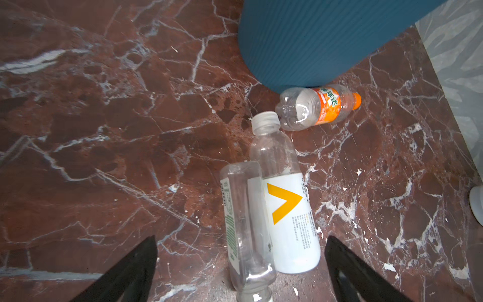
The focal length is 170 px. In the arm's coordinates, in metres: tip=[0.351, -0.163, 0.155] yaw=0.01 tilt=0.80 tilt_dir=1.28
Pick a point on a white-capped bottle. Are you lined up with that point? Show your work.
White-capped bottle: pixel (294, 237)
Going straight down, the gripper lands at: (208, 223)
Gap right in the image: about 0.087 m
Gap up in the image: about -0.012 m
Image right, in the arm's axes = (cos(yaw), sin(yaw)) = (cos(0.01), sin(0.01)) = (1.000, 0.010)
Image up, in the arm's axes = (-sin(yaw), cos(yaw)) = (-0.010, 1.000)
Move = gap right * image right + gap up * image up = 0.087 * (1.000, 0.010) + (-0.012) * (-0.010, 1.000) = (0.087, -0.011) m
Target = tip + move = (0.351, -0.163) + (0.087, -0.011) = (0.438, -0.174) m
Distance to move = sqrt(0.087^2 + (-0.011)^2) = 0.088 m
Lined up (within 0.02 m)? 0.088 >= 0.02, so no
